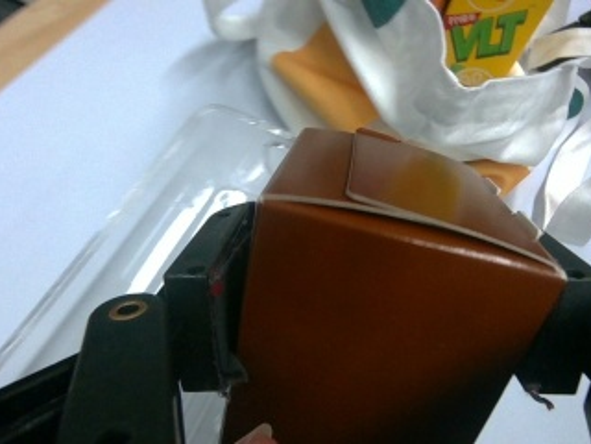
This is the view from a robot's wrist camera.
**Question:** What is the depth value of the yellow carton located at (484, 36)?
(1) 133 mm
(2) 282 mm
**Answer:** 2

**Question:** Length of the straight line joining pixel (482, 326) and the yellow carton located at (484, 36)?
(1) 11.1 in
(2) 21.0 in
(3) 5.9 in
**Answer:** 1

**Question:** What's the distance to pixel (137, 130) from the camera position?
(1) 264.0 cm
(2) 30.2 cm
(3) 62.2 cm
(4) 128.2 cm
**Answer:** 2

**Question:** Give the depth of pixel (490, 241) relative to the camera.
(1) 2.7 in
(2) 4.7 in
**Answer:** 1

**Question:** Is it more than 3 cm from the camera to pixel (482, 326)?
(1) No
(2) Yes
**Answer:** 2

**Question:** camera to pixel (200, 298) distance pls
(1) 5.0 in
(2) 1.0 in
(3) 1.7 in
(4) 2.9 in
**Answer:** 4

